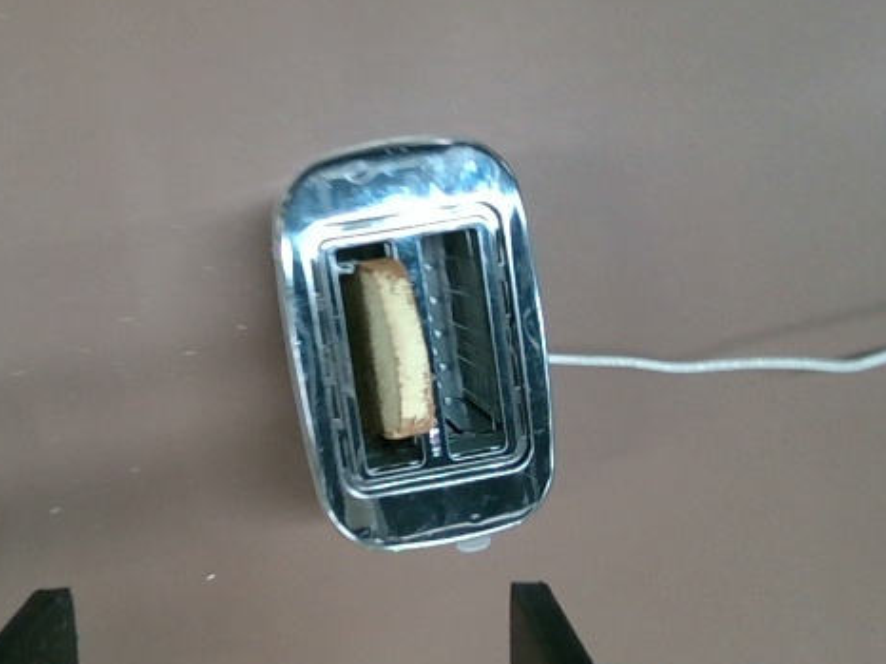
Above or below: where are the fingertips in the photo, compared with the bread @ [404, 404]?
Below.
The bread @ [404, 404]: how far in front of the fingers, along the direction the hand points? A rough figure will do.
24 cm.
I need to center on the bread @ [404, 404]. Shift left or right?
Right.
